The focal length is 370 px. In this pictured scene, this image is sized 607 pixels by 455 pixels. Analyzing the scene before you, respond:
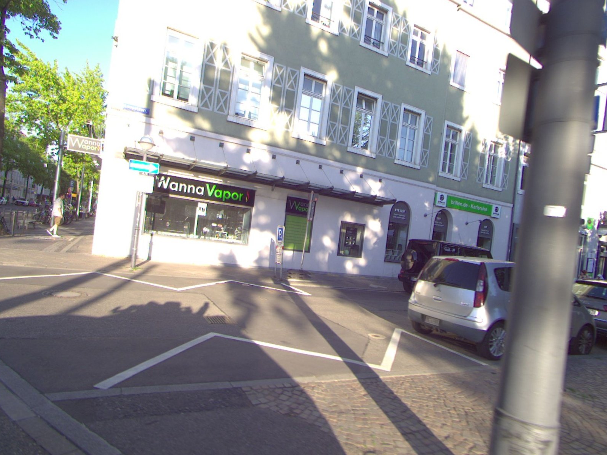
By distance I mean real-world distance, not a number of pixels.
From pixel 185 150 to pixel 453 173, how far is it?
1349cm

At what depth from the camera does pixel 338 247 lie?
16010mm

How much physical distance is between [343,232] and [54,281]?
39.3 ft

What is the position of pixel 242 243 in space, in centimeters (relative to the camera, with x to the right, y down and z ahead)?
(-233, 61, 1431)

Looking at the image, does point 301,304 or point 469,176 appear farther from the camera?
point 469,176

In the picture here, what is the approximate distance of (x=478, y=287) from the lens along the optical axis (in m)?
5.89

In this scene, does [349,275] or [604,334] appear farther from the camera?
[349,275]

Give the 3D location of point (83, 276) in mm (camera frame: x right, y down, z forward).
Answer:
(-5203, 1107, 8691)

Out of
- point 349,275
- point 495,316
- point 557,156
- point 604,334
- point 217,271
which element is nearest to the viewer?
point 557,156

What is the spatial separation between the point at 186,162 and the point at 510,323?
1076cm

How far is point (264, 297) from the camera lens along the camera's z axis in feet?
29.9

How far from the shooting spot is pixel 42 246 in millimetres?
12491

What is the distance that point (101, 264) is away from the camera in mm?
10502

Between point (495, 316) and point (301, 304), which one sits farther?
point (301, 304)

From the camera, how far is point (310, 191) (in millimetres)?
15275

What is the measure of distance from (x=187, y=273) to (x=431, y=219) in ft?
40.4

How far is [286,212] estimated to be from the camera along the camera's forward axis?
14855 mm

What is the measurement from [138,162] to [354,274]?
9877 millimetres

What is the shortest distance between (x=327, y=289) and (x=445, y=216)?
33.8ft

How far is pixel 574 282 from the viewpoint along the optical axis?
1999 mm

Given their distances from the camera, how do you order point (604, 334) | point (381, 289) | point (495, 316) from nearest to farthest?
point (495, 316) → point (604, 334) → point (381, 289)

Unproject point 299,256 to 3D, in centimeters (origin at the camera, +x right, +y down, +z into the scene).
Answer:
(-16, 115, 1522)

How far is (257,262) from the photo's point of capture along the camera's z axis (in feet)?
47.3
